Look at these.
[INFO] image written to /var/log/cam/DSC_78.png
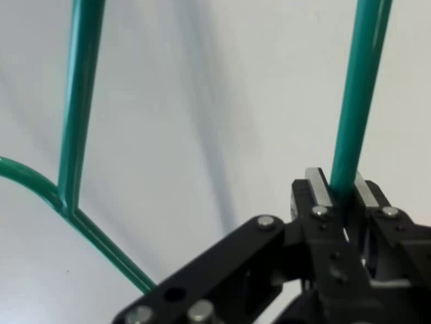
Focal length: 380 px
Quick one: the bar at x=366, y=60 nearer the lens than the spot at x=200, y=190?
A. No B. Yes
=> B
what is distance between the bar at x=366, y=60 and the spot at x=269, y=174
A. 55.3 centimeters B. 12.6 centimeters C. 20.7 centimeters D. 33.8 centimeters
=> B
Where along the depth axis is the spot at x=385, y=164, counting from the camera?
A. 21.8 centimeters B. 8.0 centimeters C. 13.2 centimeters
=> A
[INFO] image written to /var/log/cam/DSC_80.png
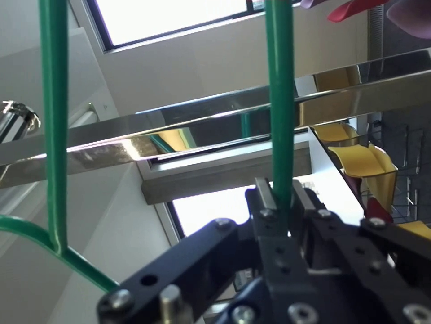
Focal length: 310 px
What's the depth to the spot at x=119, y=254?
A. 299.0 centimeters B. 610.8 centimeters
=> A
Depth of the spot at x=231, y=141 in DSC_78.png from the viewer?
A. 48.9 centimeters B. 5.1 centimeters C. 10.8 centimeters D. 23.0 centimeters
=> D
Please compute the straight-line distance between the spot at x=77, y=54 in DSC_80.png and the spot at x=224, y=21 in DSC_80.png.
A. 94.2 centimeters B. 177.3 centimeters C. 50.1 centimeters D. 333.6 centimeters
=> B
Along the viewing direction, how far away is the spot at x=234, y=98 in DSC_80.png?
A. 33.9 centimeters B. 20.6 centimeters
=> B
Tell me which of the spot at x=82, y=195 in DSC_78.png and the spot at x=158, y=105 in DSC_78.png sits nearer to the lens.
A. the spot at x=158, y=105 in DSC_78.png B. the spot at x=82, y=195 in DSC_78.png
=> A
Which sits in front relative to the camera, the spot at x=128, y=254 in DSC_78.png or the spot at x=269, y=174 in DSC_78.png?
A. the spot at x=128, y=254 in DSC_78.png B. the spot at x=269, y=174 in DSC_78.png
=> B
